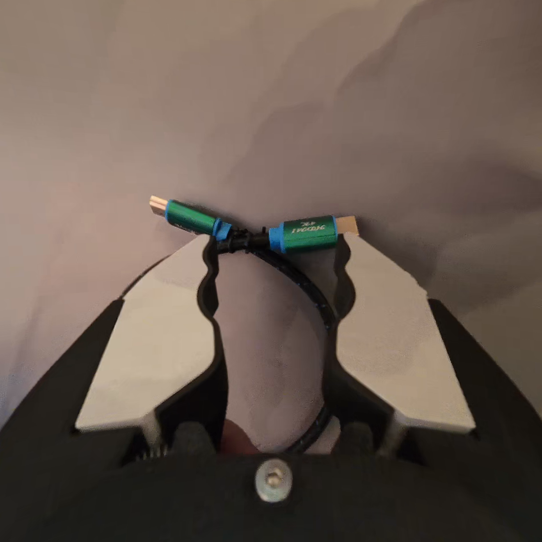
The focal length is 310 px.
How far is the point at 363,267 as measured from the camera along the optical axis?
0.338ft

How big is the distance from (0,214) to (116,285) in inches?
3.31

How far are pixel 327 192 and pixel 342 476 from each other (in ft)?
0.438

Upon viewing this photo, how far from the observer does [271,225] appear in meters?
0.167

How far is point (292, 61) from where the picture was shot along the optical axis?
0.503ft

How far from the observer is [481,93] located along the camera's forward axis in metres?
0.143

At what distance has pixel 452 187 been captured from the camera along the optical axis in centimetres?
15.1

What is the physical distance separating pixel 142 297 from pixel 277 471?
61 mm

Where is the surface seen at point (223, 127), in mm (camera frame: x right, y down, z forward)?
(-25, -76, 164)

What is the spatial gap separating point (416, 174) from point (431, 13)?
0.073m

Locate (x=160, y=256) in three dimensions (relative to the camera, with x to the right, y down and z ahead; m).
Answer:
(-0.063, -0.009, 0.180)

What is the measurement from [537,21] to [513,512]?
191 mm

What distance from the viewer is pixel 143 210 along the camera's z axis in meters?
0.177

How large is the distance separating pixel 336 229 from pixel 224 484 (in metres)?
0.115

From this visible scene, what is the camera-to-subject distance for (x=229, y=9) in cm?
15.4

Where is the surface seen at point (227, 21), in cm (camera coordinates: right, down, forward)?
(-2.2, -12.7, 15.5)

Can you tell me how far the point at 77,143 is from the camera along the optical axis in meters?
0.177

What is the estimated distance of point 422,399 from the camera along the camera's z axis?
6.5cm
